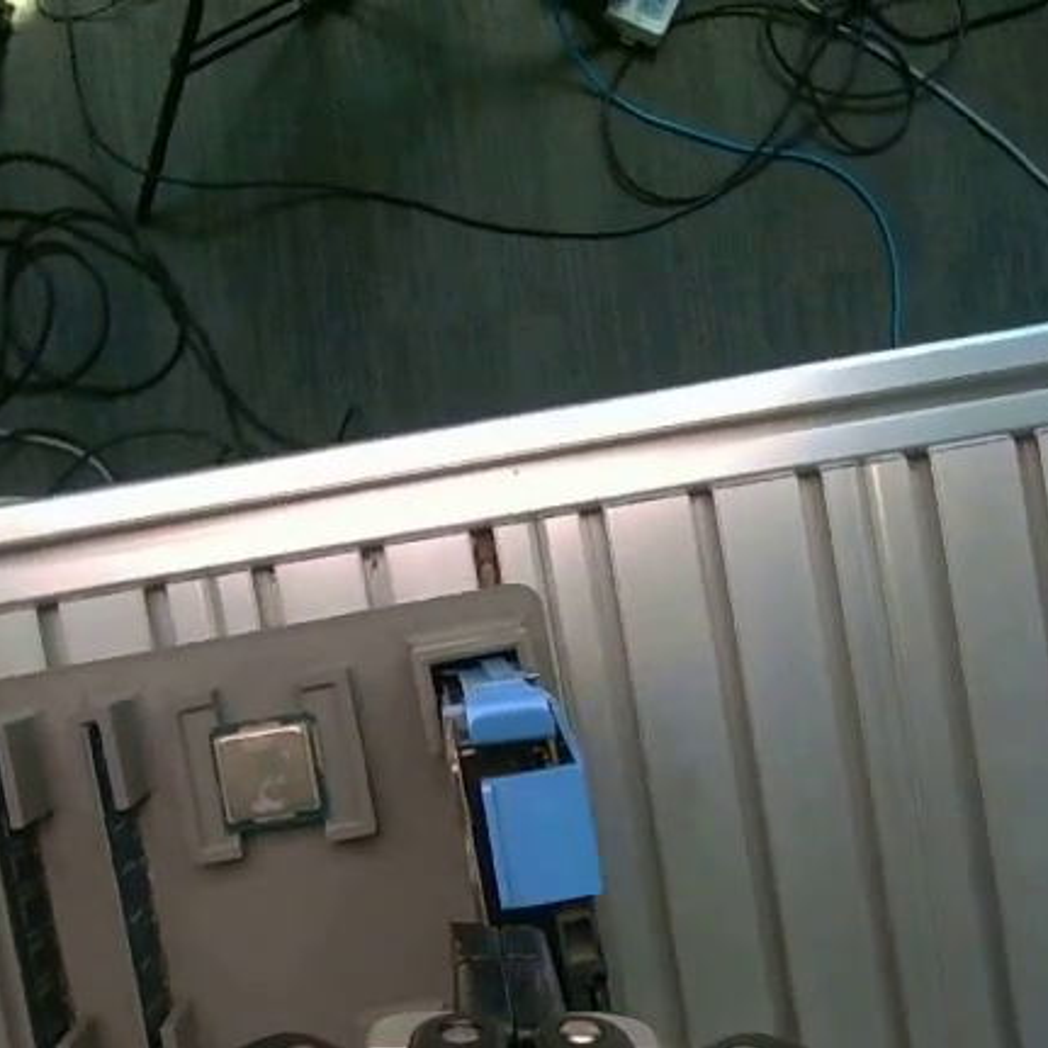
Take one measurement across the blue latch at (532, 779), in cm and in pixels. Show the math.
True size ≈ 2.0 cm
Edges: (483, 793), (581, 766)
Apparent size = √((581 - 483)² + (793 - 766)²) = 102 px
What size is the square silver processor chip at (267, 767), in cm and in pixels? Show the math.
True size ≈ 3.5 cm
Edges: (261, 724), (275, 825)
Apparent size = √((275 - 261)² + (825 - 724)²) = 102 px
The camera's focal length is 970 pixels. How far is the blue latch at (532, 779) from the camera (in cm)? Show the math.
Distance = focal length · true size / apparent size = 970 · 2.0 / 102 = 19.0 cm
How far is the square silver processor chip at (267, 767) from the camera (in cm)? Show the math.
Distance = focal length · true size / apparent size = 970 · 3.5 / 102 = 33.3 cm
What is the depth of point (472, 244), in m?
1.15
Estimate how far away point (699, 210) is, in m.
1.15
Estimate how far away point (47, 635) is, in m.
0.35
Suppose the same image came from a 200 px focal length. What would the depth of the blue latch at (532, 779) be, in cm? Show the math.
Distance = focal length · true size / apparent size = 200 · 2.0 / 102 = 3.9 cm
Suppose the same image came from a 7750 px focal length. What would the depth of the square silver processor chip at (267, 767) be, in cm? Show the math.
Distance = focal length · true size / apparent size = 7750 · 3.5 / 102 = 265.9 cm
